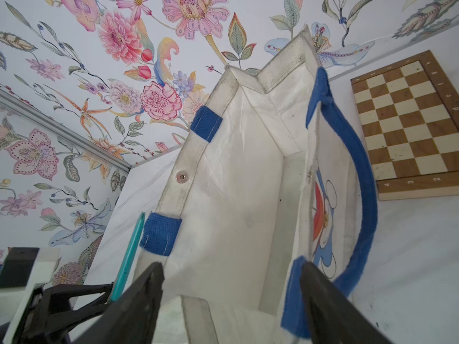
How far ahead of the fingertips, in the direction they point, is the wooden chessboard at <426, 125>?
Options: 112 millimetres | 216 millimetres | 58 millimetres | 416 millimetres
216 millimetres

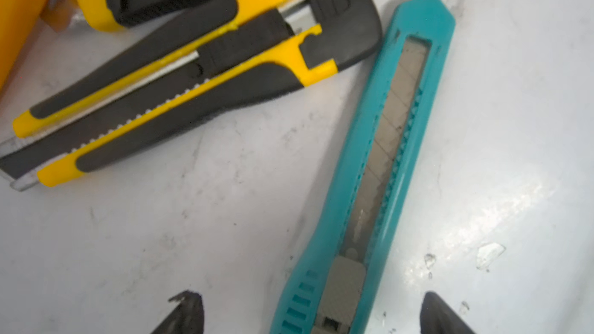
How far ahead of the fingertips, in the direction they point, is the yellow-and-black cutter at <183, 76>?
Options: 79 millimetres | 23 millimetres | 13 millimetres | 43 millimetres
43 millimetres

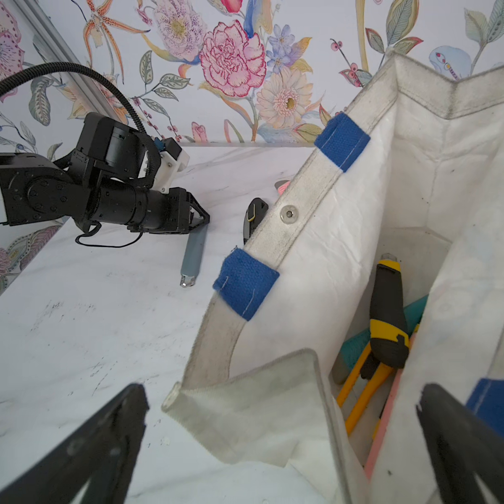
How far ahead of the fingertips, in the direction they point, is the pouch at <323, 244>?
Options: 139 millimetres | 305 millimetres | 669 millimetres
139 millimetres

